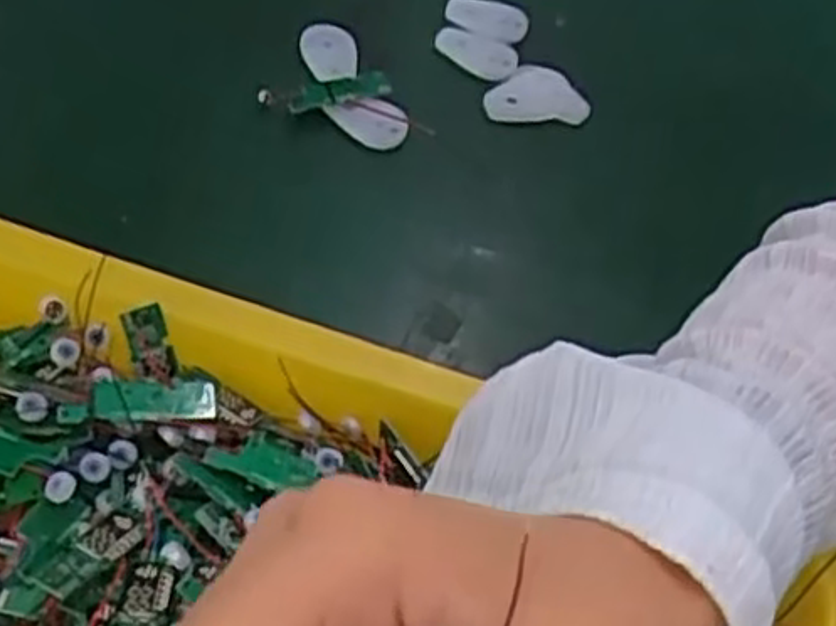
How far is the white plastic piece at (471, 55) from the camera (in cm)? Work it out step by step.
Edge pixels: (434, 40), (517, 69)
Real size ≈ 3.7 cm
Apparent size = √((517 - 434)² + (69 - 40)²) = 88 px
Focal length ≈ 1090 px
Depth = focal length · real size / apparent size = 1090 · 3.7 / 88 = 45.8 cm
